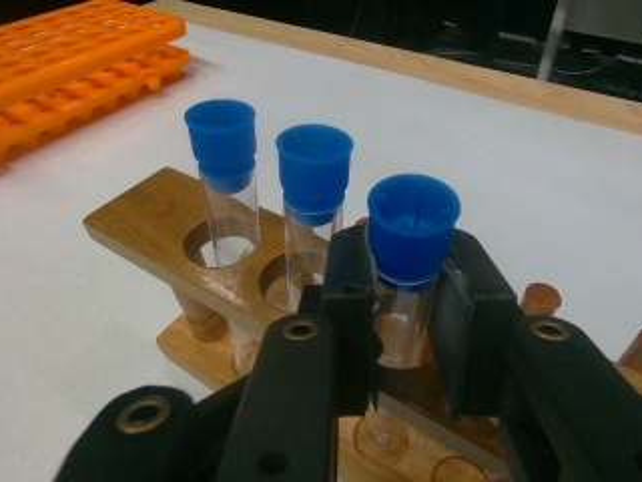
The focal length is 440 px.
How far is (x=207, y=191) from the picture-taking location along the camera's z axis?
11.7 cm

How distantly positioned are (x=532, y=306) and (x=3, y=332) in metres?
0.239

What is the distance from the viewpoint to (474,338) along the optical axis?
7.2 cm

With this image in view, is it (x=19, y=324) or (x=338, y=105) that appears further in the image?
(x=338, y=105)

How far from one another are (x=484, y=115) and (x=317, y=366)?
0.322 meters

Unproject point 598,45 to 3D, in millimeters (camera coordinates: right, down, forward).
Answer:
(1157, -815, 1712)

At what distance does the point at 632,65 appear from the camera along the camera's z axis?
5.523 ft

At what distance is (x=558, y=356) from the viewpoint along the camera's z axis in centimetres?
6.1

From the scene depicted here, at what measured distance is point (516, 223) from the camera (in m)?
0.247

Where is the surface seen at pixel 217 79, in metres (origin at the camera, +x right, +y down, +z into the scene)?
(-0.093, -0.148, 0.406)

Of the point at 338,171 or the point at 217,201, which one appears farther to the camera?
the point at 217,201

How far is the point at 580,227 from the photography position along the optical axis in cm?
24.1

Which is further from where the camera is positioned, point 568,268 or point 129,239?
point 568,268

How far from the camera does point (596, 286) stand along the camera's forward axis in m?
0.211

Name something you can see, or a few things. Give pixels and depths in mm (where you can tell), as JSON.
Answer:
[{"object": "wooden rack", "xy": [233, 272], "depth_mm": 123}, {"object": "blue-capped tubes", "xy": [412, 250]}]

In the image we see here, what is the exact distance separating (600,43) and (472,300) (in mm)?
2161

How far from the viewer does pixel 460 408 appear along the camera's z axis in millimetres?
76

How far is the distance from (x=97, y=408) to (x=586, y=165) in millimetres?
314
